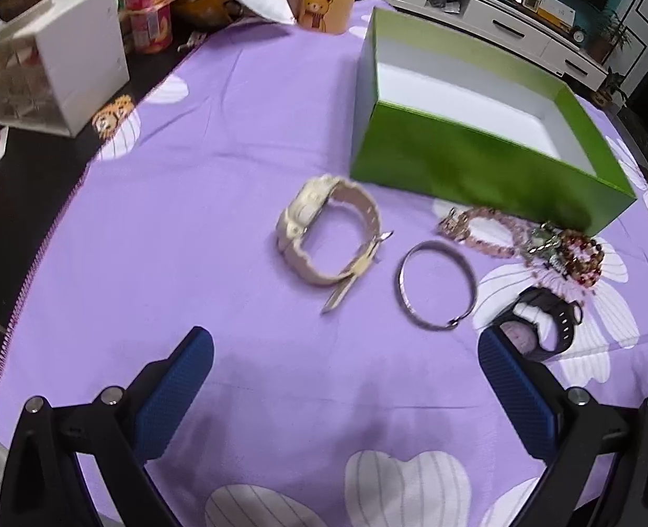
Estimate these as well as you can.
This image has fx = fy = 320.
The open green box located at (x=476, y=156) and the surface at (x=497, y=63): which is further from the camera?
Options: the open green box located at (x=476, y=156) | the surface at (x=497, y=63)
=> the surface at (x=497, y=63)
Compute the depth of the surface at (x=206, y=391) in camera coordinates.
Options: 0.384 metres | 0.243 metres | 0.154 metres | 0.606 metres
=> 0.154 metres
between the surface at (x=457, y=354) and the surface at (x=598, y=292) which is further from camera
Options: the surface at (x=457, y=354) | the surface at (x=598, y=292)
=> the surface at (x=598, y=292)
